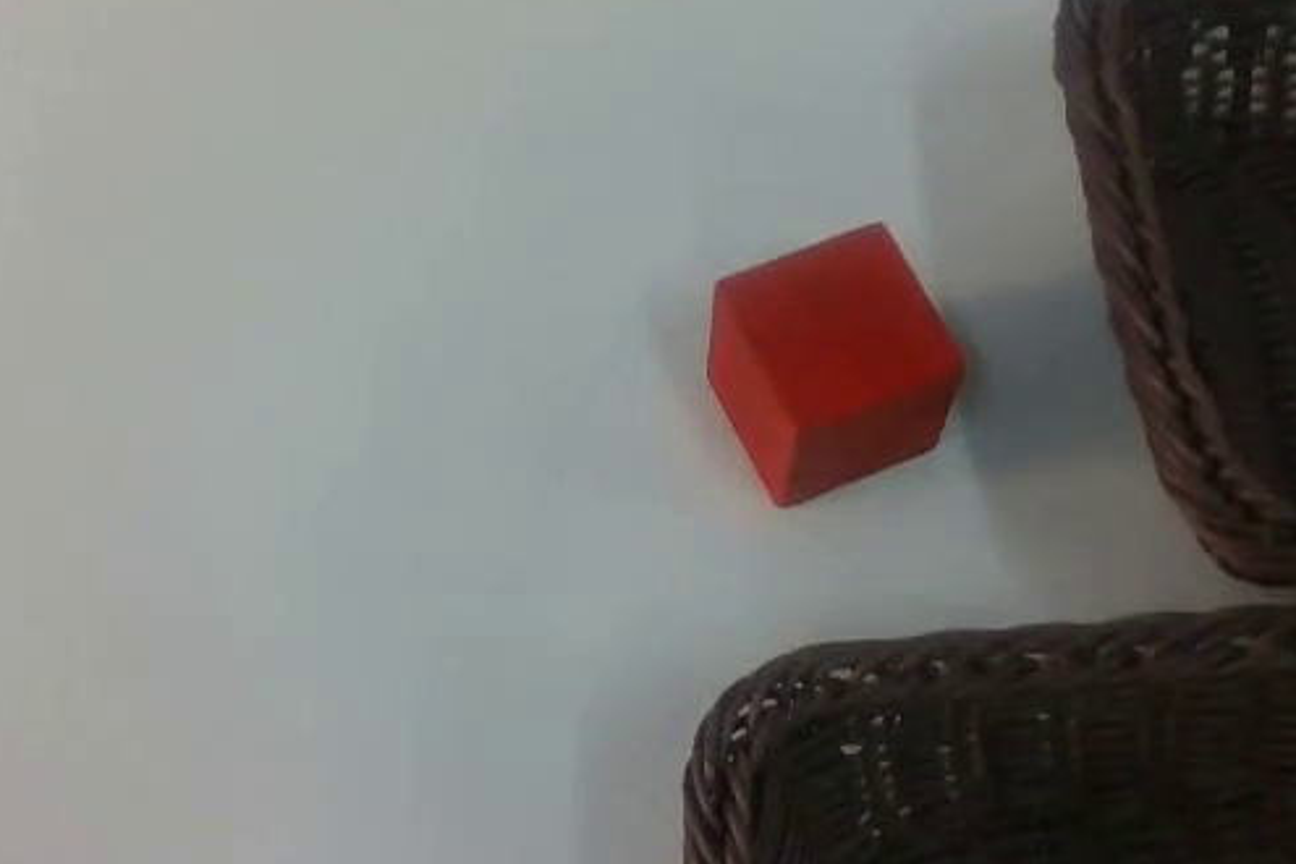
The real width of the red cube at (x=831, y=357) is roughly 6.6 centimeters.
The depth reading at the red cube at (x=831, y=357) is 40.9 centimeters.
